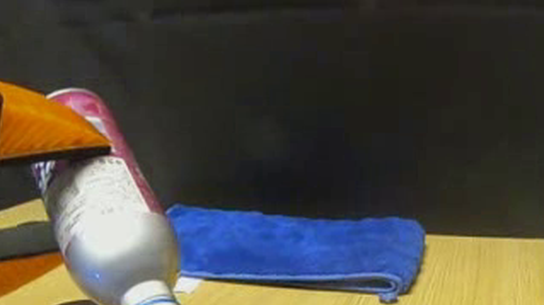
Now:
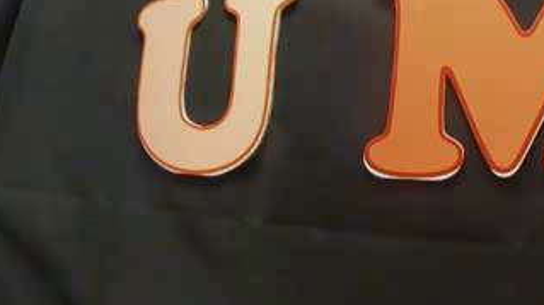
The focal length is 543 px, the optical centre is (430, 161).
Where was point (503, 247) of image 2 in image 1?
[355, 14]
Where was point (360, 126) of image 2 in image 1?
out of view
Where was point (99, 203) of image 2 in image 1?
[14, 38]
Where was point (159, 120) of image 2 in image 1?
out of view
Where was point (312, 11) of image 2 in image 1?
out of view
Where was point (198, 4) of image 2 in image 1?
out of view
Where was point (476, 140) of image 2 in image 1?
out of view
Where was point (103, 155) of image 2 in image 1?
out of view
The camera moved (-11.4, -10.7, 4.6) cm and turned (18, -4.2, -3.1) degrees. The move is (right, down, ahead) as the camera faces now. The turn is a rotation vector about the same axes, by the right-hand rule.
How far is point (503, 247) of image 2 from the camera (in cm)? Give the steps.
Match in image 1: (355, 14)
Lens distortion: too large to triangulate
Depth ≈ 58.3 cm
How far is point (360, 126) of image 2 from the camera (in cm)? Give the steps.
Match in image 1: out of view, so can't triangulate
Depth ≈ 63.0 cm
